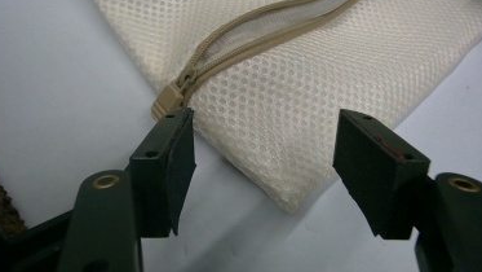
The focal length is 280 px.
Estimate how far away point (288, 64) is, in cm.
13.0
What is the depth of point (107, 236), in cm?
5.2
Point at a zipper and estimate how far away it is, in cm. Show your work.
Position in the image: (233, 43)
Endpoints: (262, 6), (283, 42)
Span in pixels = sqrt((283 - 262)^2 + (42 - 6)^2) = 42 px
Actual span: about 2.0 cm
Distance from the camera = focal length * actual span / span in pixels = 280 * 2.0 / 42 = 13.3 cm
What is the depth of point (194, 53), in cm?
12.4
